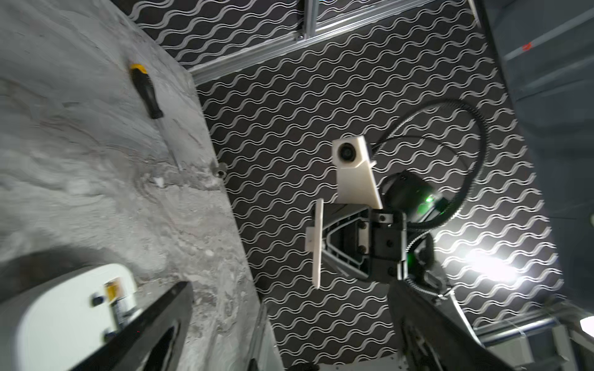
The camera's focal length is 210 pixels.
1. Based on the wrist camera, what up or down move of the end effector aligns it with the white alarm located at <58, 317>?
6.0 cm down.
2. Forward distance along the gripper's pointing direction, fingertips to the screwdriver located at <146, 91>?
About 31.9 cm.
3. Based on the wrist camera, what up or down move of the end effector aligns it with the screwdriver located at <146, 91>?
4.8 cm up.
4. remaining TCP advance to the battery located at <115, 296>?
About 5.8 cm.
5. Does the screwdriver located at <146, 91> lie left or right of the jaws?
Left.
6. The thin white cover located at <317, 244> left of the gripper?
No.
7. Distance and direction, both horizontal and vertical, from the gripper's aim to the battery located at <115, 296>?
15.8 cm to the left, then 8.6 cm down.
8. Determine the axial distance between the fingertips and the thin white cover located at <317, 244>.
About 6.4 cm.
